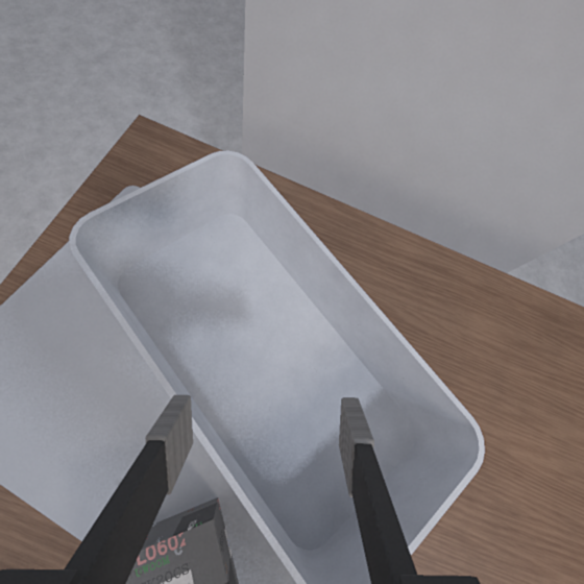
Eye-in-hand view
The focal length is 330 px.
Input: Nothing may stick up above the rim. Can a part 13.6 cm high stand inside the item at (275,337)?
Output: Nope.
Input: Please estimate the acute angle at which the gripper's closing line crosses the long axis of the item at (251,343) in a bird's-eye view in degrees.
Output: 50
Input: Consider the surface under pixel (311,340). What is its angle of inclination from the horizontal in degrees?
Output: 0
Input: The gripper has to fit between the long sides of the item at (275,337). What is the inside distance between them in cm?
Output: 13.6
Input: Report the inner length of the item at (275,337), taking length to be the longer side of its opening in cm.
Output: 28.1
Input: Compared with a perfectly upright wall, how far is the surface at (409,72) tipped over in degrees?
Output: 0
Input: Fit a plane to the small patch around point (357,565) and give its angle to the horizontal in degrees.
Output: 90
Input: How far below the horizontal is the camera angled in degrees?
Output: 68
